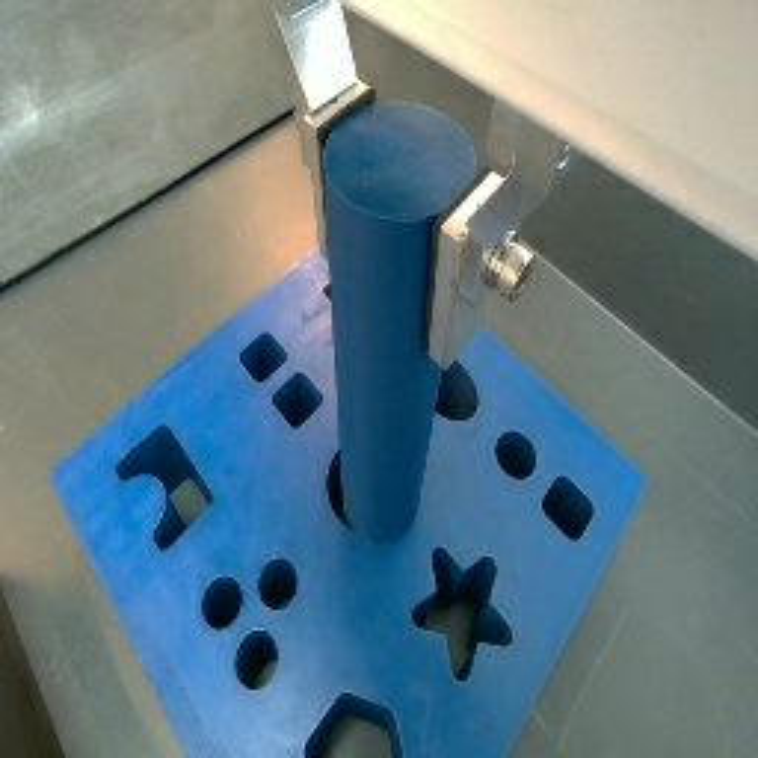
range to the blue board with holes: 236 millimetres.
